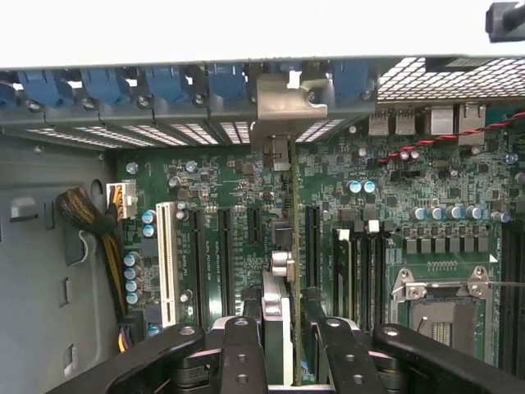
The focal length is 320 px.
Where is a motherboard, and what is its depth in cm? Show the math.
Pixel: (402, 237)
Edges: (123, 232), (501, 244)
Apparent size = √((501 − 123)² + (244 − 232)²) = 378 px
Actual size ≈ 27.5 cm
Distance = focal length × actual size / apparent size = 320 × 27.5 / 378 = 23.3 cm
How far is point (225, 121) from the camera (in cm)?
13.1
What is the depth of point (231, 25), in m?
0.076
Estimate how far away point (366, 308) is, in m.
0.234
